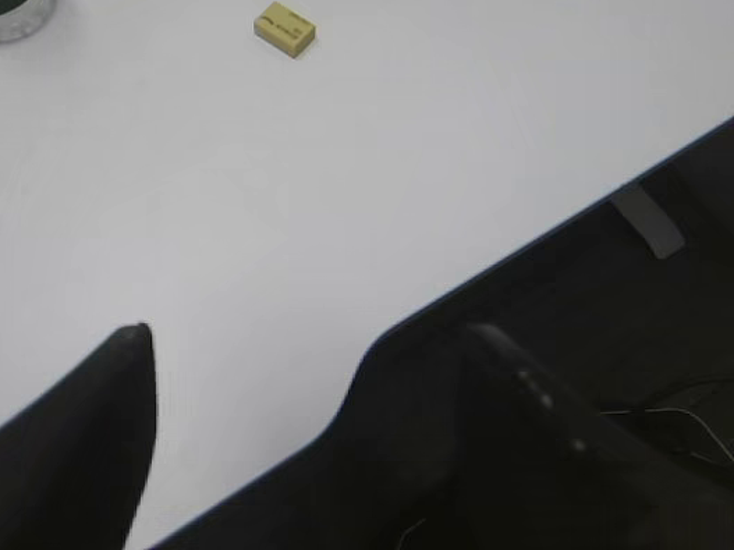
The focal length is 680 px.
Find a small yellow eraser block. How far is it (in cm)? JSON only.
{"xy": [280, 27], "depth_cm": 40.1}
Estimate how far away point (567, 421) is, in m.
0.09
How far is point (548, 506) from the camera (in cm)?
8.1
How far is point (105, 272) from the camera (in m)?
0.34
